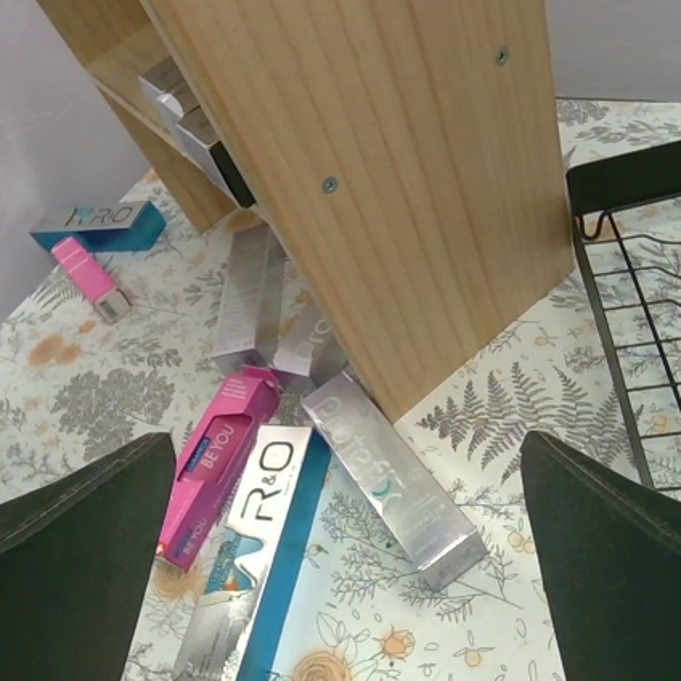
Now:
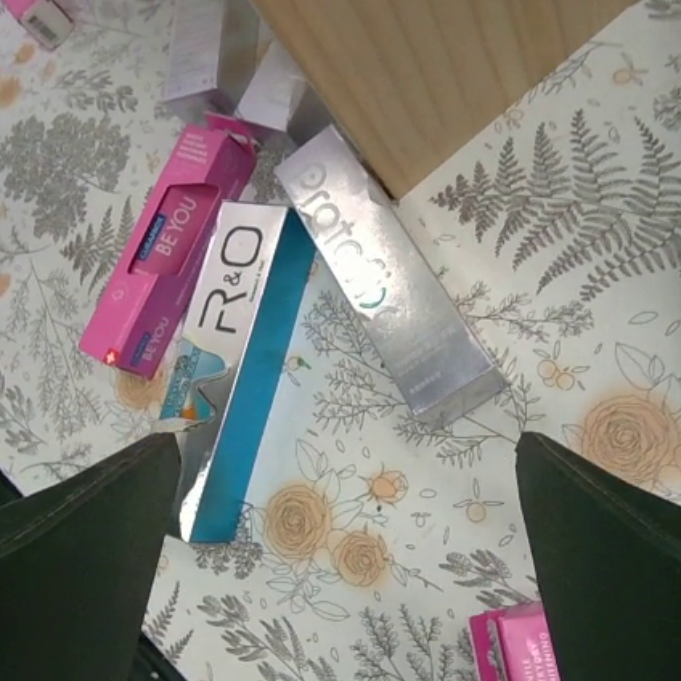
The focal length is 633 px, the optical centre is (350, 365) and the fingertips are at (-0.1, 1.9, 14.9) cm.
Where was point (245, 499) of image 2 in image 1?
[272, 669]
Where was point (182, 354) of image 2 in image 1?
[225, 540]
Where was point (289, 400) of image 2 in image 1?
[310, 580]
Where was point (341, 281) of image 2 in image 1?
[357, 478]
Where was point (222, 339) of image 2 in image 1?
[261, 526]
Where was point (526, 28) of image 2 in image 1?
[474, 311]
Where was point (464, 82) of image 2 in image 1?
[437, 343]
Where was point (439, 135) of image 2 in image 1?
[421, 379]
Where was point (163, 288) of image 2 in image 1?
[205, 493]
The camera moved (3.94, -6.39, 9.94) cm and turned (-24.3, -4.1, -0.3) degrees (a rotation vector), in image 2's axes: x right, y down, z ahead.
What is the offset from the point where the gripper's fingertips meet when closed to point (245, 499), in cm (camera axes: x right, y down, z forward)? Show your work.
Same point in image 1: (272, 669)
Lens distortion: small
Without the rotation = (272, 669) rotated by (24.3, 4.1, 0.3) degrees = (323, 379)
Parallax in y = 379 - 499 = -120 px
Pixels from centre = 379 - 365 = 14 px
Depth = (focal length · move down - pixels from centre · move ahead) / parallax = (633 · (-6.39) - 14 · 9.94) / (-120) = (-4044.87 - 139.16) / (-120) = -4184.03 / (-120) = 34.9 cm
Right of the camera = (x - centre x) · depth / focal length = (245 - 350) · 34.9 / 633 = -5.8 cm
Down from the camera = (y - centre y) · depth / focal length = (499 - 365) · 34.9 / 633 = 7.4 cm
From the fingertips = (right, down, depth) - fingertips = (-5.8, 7.4, 34.9) - (-0.1, 1.9, 14.9) = (-5.7, 5.5, 20.0) cm
Between the fingers? no
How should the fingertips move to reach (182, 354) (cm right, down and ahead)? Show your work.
Same point in image 1: (225, 540)
Lens distortion: small
Without the rotation = (225, 540) rotated by (24.3, 4.1, 0.3) degrees = (274, 265)
Parallax in x = 274 - 182 = 92 px
Pixels from centre = 274 - 350 = -76 px
Depth = (focal length · move right - pixels from centre · move ahead) / parallax = (633 · 3.94 - (-76) · 9.94) / 92 = (2494.02 - (-755.44)) / 92 = 3249.46 / 92 = 35.3 cm
Right of the camera = (x - centre x) · depth / focal length = (182 - 350) · 35.3 / 633 = -9.4 cm
Down from the camera = (y - centre y) · depth / focal length = (354 - 365) · 35.3 / 633 = -0.6 cm
From the fingertips = (right, down, depth) - fingertips = (-9.4, -0.6, 35.3) - (-0.1, 1.9, 14.9) = (-9.3, -2.5, 20.4) cm
Between the fingers? no
